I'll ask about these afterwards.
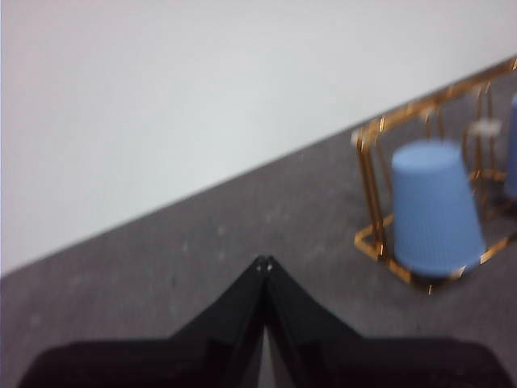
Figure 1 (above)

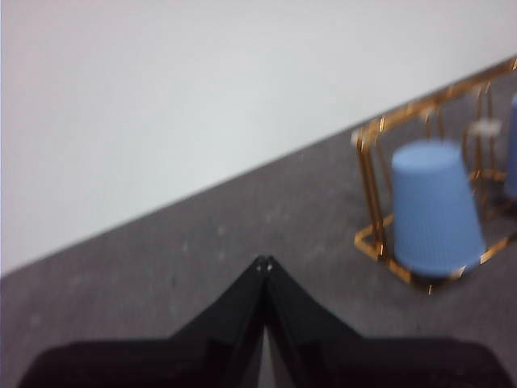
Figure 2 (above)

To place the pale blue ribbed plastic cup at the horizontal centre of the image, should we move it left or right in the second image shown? Left
